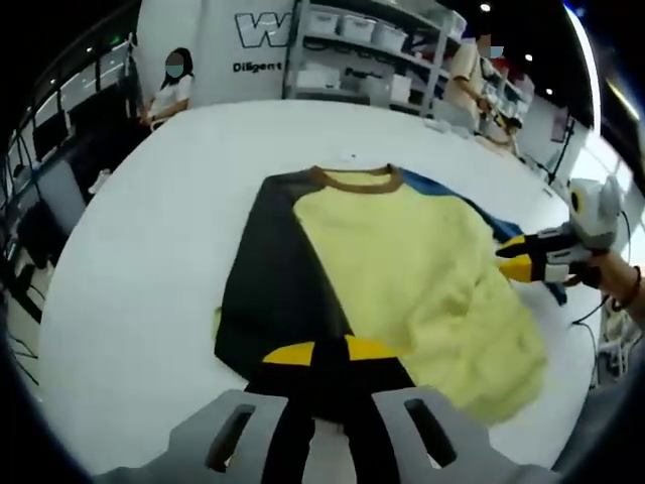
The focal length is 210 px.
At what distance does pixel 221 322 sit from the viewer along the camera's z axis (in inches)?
4.89

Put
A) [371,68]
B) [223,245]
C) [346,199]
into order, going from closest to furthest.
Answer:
[223,245], [346,199], [371,68]

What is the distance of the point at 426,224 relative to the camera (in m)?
0.233

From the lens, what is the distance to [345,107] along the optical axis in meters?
0.709

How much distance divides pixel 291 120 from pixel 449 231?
1.506 feet

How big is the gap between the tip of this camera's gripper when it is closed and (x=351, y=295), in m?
0.040

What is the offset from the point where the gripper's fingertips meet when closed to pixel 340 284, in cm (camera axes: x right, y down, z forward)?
(1.3, -1.7, 3.8)

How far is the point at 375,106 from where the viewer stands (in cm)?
156.7

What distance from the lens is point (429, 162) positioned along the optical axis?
1.329 ft

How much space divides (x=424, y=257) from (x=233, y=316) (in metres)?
0.174

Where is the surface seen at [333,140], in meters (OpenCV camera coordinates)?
(0.012, -0.203, 0.396)

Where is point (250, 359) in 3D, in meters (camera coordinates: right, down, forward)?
(-0.045, 0.070, 0.108)

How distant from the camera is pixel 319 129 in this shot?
44.3 centimetres

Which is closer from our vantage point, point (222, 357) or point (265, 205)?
point (222, 357)

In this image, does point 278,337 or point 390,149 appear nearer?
point 278,337

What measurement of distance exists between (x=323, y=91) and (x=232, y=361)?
6.663ft

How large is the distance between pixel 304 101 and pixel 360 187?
68.2cm

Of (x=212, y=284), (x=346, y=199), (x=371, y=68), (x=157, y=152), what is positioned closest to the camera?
(x=212, y=284)

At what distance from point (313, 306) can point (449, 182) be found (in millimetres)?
366

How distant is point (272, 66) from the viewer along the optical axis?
167.4 centimetres

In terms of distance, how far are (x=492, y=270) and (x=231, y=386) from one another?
10.25 inches

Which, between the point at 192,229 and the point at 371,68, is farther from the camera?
the point at 371,68

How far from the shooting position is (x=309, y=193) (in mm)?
238

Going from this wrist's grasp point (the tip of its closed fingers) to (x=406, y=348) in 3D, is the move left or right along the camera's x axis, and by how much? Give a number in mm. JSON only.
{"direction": "right", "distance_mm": 56}

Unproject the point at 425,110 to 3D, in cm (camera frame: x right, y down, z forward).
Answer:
(112.3, -149.3, 191.2)

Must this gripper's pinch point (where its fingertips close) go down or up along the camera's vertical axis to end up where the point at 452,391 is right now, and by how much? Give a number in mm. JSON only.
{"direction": "down", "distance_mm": 55}

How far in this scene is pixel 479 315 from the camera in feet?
0.477
